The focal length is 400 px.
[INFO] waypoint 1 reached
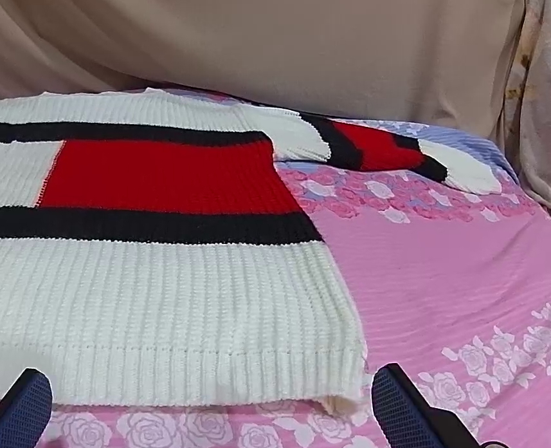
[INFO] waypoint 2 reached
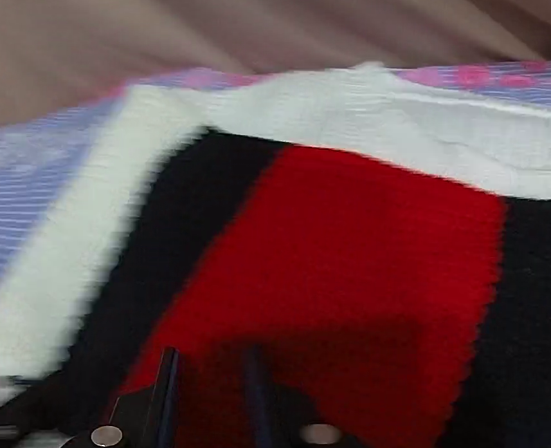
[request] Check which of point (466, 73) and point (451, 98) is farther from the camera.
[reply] point (466, 73)
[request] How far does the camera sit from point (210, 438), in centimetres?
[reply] 10.3 cm
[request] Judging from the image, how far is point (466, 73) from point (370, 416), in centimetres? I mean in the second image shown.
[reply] 25.9 cm
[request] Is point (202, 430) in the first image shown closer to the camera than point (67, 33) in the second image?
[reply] yes
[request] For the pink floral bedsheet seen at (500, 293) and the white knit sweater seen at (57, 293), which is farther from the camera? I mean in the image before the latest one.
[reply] the pink floral bedsheet
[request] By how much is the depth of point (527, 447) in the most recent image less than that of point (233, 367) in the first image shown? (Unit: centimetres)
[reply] 9.1 cm
